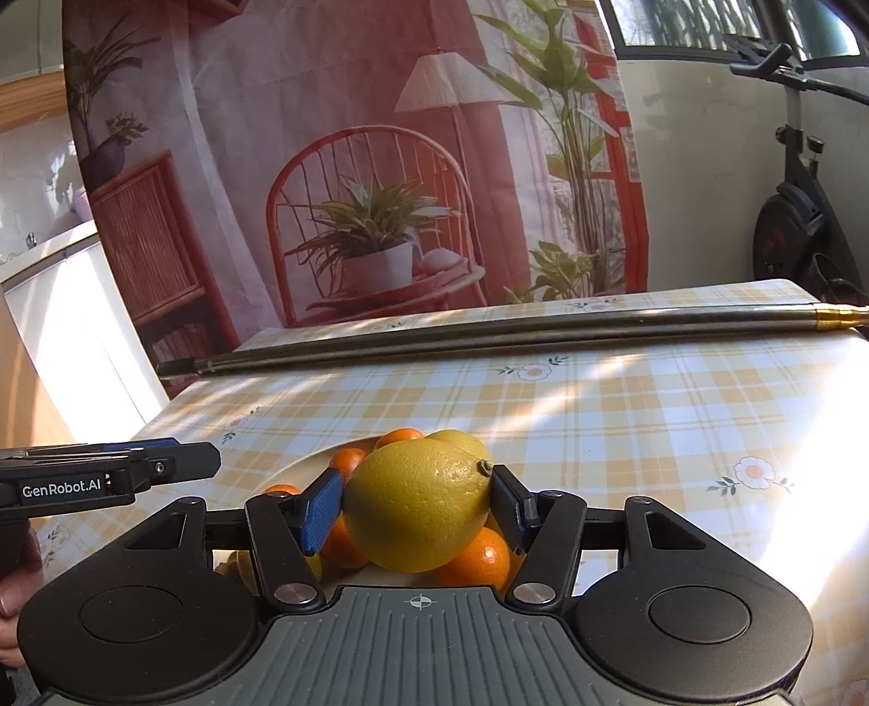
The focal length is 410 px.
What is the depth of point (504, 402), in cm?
33.6
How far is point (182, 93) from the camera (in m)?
0.519
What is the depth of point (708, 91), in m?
0.828
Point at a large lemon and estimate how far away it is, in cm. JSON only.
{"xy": [417, 496], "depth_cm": 12.3}
